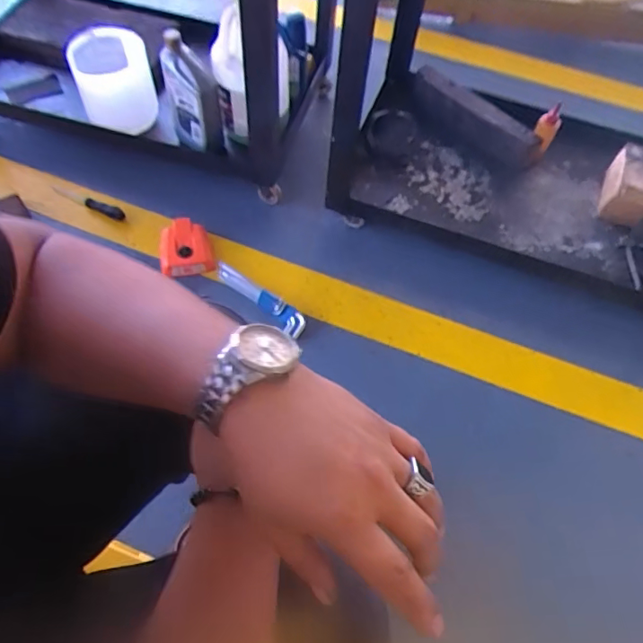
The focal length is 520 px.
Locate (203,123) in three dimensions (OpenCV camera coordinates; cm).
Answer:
(-26.5, -44.4, 116.1)

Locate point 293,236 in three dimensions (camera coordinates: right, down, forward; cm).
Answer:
(-6.7, -20.1, 122.3)

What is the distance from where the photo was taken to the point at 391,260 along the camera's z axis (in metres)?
1.139

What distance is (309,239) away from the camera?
121.2 centimetres

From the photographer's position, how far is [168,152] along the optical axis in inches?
46.52

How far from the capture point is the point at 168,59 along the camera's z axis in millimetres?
1052

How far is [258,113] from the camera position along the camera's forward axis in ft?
3.782

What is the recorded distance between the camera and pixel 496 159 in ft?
3.940

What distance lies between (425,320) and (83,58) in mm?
978

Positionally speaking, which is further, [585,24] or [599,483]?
[585,24]

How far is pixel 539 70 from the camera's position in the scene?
146.5 centimetres

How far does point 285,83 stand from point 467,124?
16.72 inches

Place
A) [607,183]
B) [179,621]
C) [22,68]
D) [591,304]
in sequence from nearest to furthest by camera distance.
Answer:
[179,621]
[591,304]
[607,183]
[22,68]

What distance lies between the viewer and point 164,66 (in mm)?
1079

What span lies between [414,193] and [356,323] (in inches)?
13.80

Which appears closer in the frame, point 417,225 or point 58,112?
point 417,225

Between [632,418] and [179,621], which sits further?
[632,418]

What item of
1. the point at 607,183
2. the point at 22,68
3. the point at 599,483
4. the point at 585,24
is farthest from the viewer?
the point at 585,24

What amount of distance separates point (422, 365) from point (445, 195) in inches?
15.88

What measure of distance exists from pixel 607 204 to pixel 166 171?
3.238 ft

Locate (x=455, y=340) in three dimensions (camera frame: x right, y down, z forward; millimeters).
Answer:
(263, 38, 1016)

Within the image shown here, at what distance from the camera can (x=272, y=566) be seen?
1.099 feet

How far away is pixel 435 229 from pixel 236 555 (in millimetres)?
886
